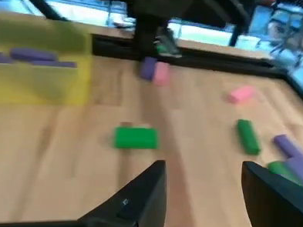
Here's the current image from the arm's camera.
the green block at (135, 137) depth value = 14 inches.
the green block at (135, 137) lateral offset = Left: 3 inches.
